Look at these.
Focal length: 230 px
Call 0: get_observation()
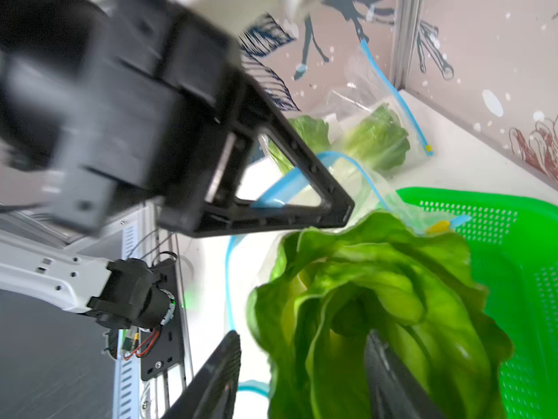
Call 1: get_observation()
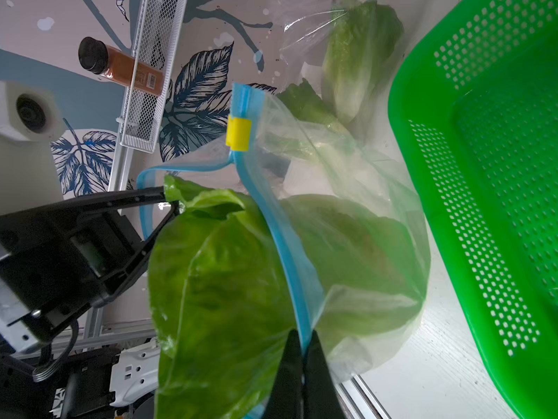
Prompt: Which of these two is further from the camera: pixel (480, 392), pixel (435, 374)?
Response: Pixel (435, 374) is further away.

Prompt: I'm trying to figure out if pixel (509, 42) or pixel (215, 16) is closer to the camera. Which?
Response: Pixel (509, 42) is closer.

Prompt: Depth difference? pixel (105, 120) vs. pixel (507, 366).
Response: Something like 32.8 centimetres.

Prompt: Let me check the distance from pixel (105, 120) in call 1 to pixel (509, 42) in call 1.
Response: Close to 66.2 centimetres.

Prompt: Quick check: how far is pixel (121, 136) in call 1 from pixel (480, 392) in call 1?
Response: About 66.8 centimetres.

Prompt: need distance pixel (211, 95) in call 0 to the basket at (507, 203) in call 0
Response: Roughly 42.1 centimetres.

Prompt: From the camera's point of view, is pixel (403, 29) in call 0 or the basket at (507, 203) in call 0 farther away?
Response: Probably pixel (403, 29) in call 0.

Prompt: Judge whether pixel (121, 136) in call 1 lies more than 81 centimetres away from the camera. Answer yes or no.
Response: No.

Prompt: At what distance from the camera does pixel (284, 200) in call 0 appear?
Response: The camera is 12.1 centimetres from pixel (284, 200) in call 0.

